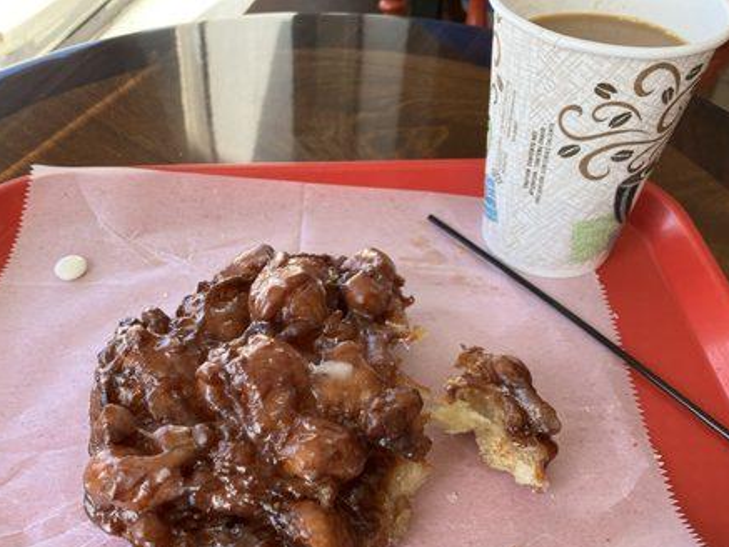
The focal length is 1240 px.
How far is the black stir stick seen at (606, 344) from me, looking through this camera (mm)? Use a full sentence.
The camera sees the black stir stick seen at (606, 344) at a depth of 494 mm.
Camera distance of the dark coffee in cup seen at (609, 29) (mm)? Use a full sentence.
From where the picture was taken, the dark coffee in cup seen at (609, 29) is about 490 mm away.
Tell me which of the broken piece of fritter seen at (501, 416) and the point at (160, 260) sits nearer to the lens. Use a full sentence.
Between the broken piece of fritter seen at (501, 416) and the point at (160, 260), the one that comes first in depth is the broken piece of fritter seen at (501, 416).
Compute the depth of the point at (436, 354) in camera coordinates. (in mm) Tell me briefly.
The scene depth at the point at (436, 354) is 494 mm.
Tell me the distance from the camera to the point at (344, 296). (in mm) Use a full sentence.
Seen from the camera, the point at (344, 296) lies at a depth of 460 mm.
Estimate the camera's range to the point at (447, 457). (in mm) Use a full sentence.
Looking through the camera, the point at (447, 457) is about 458 mm away.
